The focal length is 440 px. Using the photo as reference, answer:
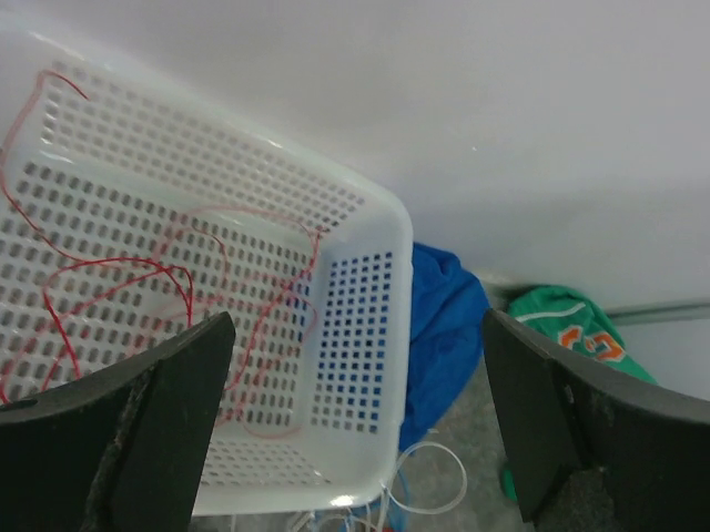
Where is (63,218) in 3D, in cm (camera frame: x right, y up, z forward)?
(-22.7, 3.7, 32.7)

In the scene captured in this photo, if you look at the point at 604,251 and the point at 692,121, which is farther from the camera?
the point at 604,251

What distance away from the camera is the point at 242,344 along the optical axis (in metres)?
0.393

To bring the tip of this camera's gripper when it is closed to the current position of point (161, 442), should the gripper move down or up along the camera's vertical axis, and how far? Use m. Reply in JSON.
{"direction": "down", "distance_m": 0.021}

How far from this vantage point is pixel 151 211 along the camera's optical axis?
367 mm

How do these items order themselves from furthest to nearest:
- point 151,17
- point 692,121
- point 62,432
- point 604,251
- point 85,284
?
point 604,251 → point 85,284 → point 692,121 → point 151,17 → point 62,432

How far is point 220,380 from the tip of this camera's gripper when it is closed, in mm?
48

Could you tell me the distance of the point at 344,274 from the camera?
17.20 inches

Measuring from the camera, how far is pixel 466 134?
1.088 feet

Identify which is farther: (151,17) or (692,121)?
(692,121)

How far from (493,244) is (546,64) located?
0.297 metres

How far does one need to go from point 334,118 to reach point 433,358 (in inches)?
12.81

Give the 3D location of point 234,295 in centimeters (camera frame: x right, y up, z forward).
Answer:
(-11.6, -2.6, 39.7)

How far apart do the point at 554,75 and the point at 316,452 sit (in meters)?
0.339

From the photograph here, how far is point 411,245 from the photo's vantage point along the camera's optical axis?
0.408 metres

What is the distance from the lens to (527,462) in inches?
4.32

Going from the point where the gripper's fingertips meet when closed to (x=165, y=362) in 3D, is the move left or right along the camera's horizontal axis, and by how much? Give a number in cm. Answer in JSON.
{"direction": "left", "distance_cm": 4.3}

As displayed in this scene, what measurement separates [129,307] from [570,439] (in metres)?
0.341

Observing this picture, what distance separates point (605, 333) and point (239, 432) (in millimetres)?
534

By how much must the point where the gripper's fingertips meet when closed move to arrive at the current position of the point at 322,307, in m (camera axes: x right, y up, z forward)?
(-0.038, -0.022, 0.293)

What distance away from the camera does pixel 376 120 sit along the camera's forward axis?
12.72 inches

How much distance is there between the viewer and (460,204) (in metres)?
0.442

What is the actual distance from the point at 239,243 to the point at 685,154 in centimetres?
38.0

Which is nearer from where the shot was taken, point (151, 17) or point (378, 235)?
point (151, 17)

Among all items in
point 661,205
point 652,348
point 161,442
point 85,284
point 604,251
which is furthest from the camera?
point 652,348

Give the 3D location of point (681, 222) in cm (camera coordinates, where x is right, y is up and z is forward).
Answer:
(32.7, 4.6, 43.9)

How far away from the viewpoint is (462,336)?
22.68 inches
